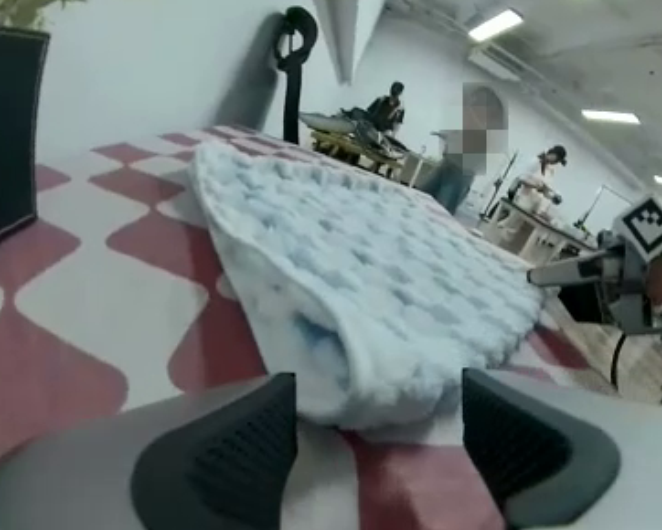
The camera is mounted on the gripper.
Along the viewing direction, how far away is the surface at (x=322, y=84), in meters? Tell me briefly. Depth: 2.21 metres.
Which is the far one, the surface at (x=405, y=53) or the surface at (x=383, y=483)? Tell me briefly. Probably the surface at (x=405, y=53).
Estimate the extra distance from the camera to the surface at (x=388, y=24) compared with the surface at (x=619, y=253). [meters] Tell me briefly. About 3.44 metres further away.
